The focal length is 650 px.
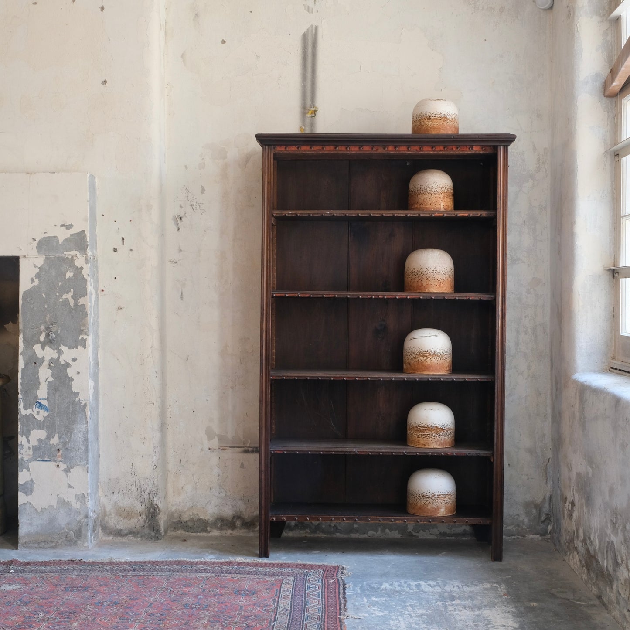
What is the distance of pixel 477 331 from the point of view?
140 inches

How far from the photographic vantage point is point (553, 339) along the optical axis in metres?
3.52

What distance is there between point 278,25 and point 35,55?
1326 mm

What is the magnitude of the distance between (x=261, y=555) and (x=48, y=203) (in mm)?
2129

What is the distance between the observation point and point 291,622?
2.59m

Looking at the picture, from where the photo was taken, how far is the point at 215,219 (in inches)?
143

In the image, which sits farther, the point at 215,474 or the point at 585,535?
the point at 215,474

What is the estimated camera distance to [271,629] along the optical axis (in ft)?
8.29

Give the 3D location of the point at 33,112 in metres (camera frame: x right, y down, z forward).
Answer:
(-1.52, -1.09, 3.50)

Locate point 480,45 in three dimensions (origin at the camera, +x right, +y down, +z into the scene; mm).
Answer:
(914, -1486, 3578)

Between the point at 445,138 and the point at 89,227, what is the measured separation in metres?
1.89

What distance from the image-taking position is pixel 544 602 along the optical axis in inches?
110

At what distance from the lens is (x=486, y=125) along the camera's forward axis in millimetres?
3588

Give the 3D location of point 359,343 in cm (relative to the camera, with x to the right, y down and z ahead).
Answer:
(25, 16, 359)

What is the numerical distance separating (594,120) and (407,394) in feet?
5.55

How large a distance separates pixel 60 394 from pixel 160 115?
1601mm

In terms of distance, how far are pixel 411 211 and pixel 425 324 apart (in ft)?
2.18

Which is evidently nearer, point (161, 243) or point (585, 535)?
point (585, 535)

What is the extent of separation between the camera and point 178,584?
9.65ft

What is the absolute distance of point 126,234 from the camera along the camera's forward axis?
3525 mm
